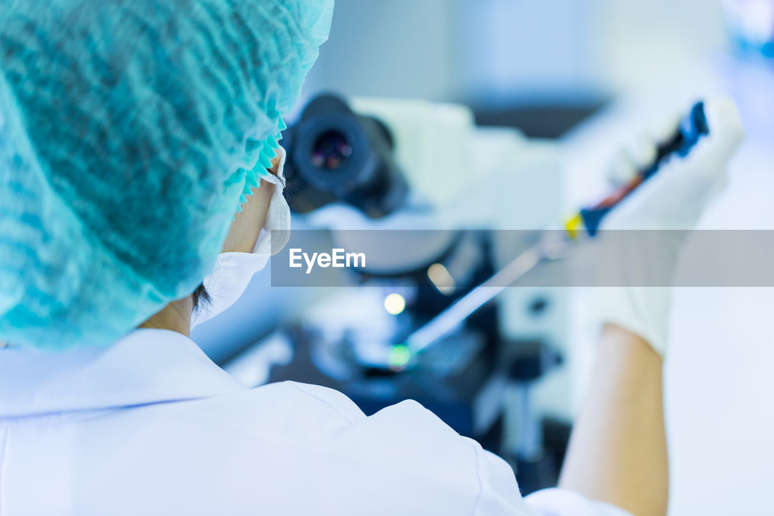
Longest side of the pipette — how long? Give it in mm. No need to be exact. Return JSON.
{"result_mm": 277}
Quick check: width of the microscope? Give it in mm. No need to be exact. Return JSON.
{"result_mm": 218}
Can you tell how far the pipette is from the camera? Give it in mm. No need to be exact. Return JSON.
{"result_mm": 597}
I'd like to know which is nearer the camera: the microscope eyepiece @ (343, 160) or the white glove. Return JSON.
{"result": "microscope eyepiece"}
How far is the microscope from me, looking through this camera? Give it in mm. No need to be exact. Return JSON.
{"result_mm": 569}
